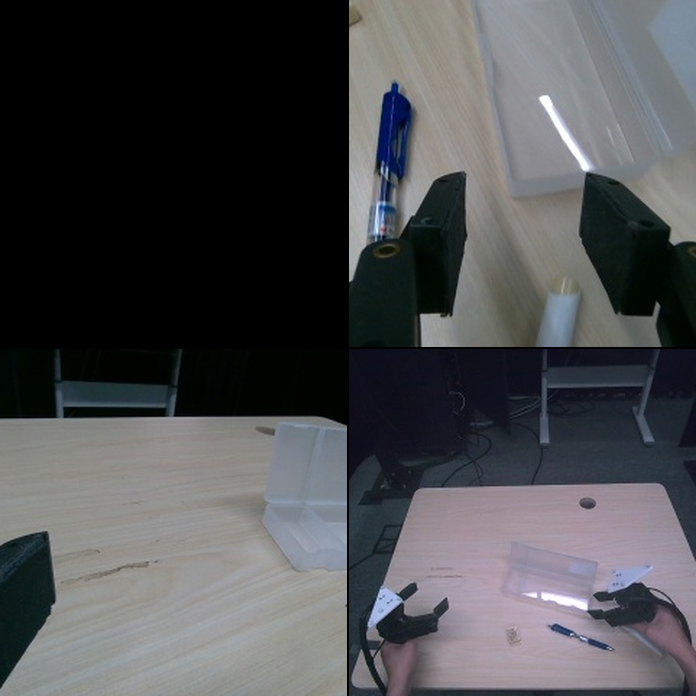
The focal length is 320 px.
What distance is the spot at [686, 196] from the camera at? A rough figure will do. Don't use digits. Sixteen centimetres
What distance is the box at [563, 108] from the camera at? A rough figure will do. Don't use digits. Eighteen centimetres
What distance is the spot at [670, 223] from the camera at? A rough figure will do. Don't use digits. Sixteen centimetres
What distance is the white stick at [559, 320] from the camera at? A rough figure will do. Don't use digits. Twelve centimetres
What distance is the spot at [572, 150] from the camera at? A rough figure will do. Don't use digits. Seventeen centimetres
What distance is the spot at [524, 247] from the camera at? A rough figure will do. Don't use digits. Fifteen centimetres
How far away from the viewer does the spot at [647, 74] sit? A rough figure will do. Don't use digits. Sixteen centimetres
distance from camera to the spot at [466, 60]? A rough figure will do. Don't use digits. Nineteen centimetres
